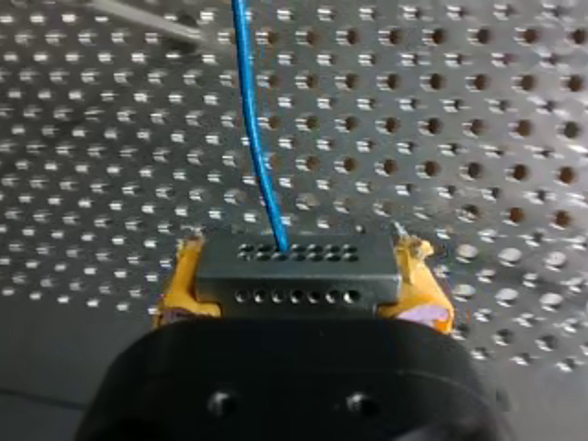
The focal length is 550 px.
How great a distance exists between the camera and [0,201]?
0.333m

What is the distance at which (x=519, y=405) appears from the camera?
0.277m

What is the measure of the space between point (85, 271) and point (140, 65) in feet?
0.410

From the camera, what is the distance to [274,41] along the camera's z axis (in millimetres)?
274

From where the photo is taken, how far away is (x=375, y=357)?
80 millimetres

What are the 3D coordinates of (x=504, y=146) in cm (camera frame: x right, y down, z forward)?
(9.8, -3.5, 25.6)

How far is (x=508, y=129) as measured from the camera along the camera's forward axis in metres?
0.254

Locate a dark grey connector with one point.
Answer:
[294, 267]

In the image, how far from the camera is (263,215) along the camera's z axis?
0.960 ft

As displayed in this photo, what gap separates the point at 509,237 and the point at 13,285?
290 mm

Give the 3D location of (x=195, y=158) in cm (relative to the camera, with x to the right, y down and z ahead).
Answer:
(-5.3, -3.3, 29.6)

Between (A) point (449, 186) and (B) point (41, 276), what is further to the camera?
(B) point (41, 276)

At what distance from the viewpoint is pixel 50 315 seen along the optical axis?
1.118 ft

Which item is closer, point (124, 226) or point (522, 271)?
point (522, 271)

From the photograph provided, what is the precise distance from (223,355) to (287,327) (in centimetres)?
1.1

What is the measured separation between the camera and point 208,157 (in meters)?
0.294

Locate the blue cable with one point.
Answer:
[252, 111]

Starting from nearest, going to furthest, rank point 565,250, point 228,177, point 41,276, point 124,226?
point 565,250 < point 228,177 < point 124,226 < point 41,276

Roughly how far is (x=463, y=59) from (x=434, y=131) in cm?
3.4
